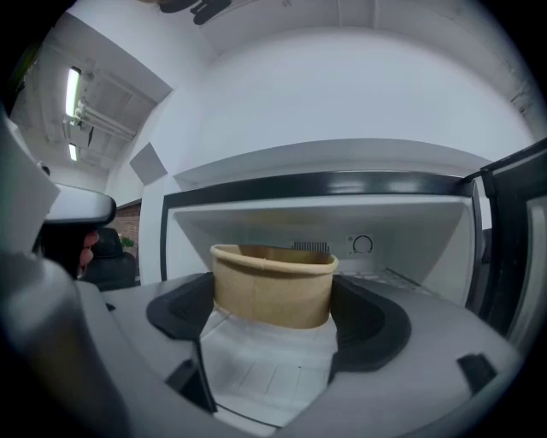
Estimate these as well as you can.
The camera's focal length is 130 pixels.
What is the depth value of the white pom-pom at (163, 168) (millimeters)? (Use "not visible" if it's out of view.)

not visible

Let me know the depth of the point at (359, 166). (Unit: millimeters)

468

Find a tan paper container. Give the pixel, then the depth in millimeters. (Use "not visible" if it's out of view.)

(272, 285), 63 mm

